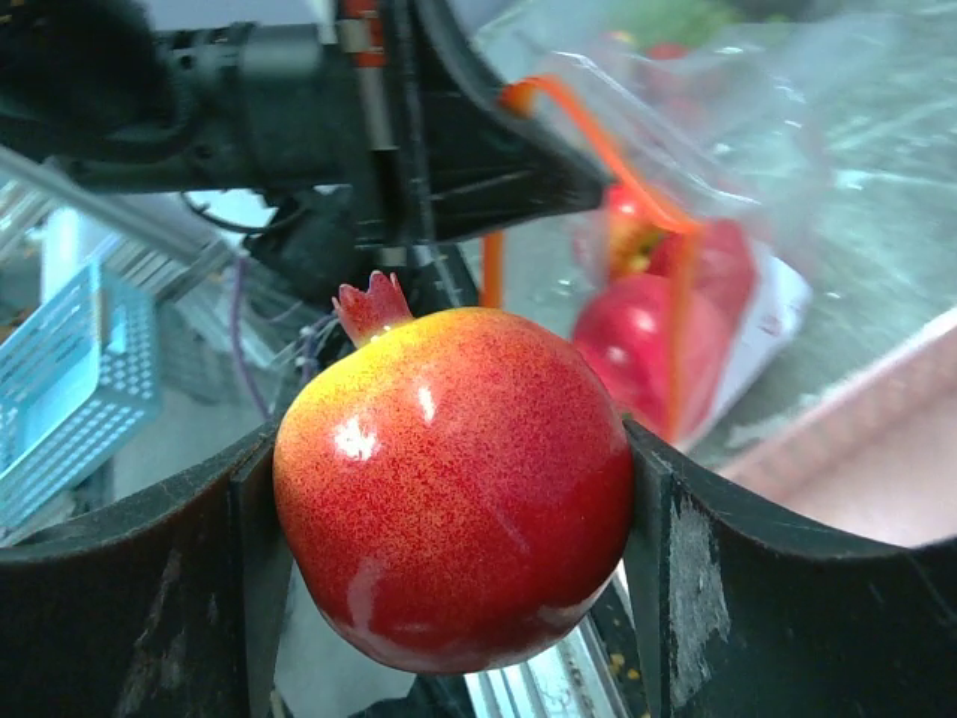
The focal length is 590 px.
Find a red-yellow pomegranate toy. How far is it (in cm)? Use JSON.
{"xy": [456, 486], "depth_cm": 9.6}
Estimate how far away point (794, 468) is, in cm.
30.8
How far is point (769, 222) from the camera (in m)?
0.40
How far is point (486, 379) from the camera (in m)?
0.10
